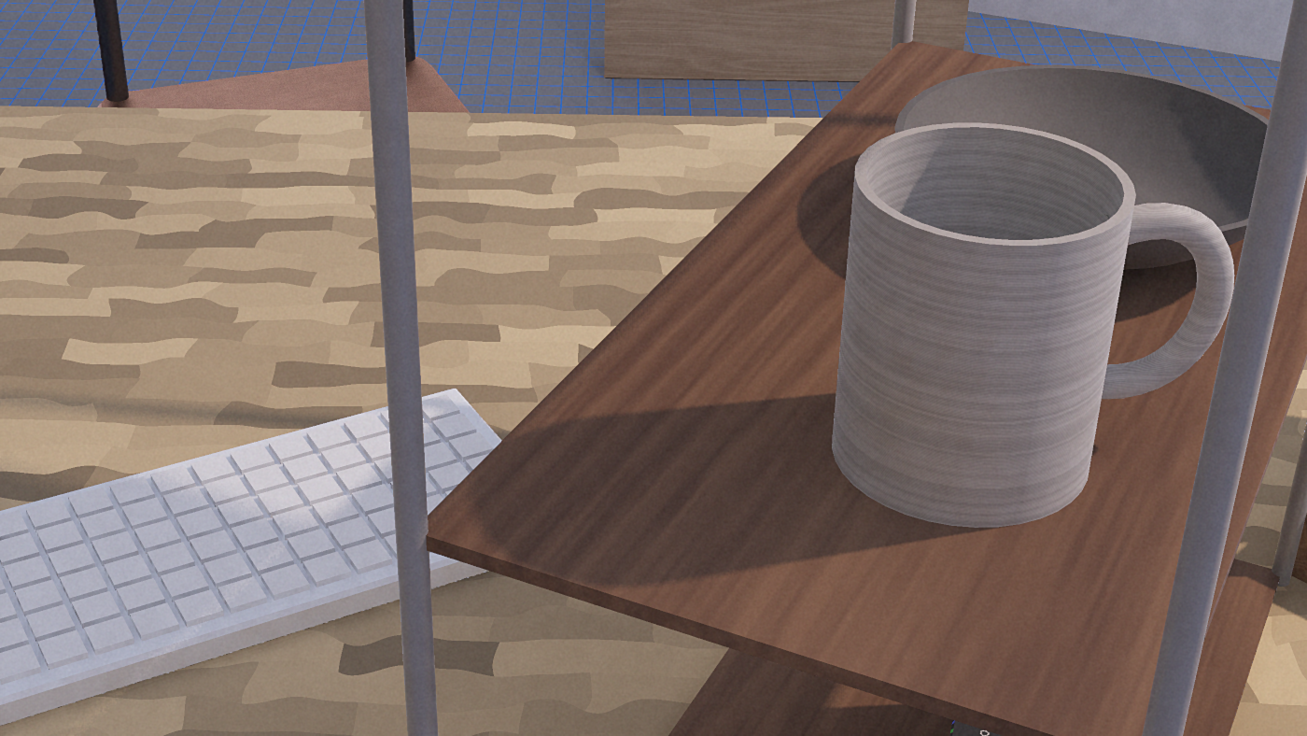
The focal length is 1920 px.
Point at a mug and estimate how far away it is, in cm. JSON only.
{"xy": [996, 321], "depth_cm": 48.8}
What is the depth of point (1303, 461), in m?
0.83
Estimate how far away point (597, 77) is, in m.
3.71
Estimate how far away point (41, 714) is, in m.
0.77
